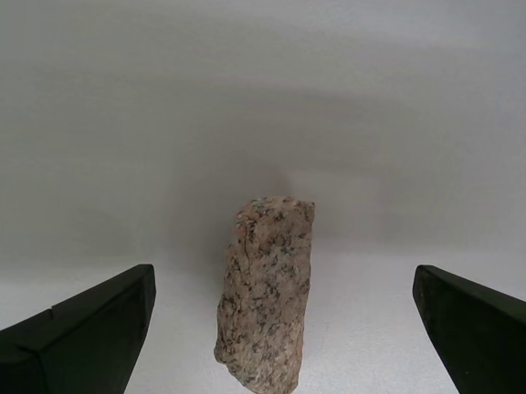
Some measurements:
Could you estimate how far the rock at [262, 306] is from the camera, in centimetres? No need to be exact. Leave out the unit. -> 10
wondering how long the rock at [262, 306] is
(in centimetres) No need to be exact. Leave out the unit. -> 6
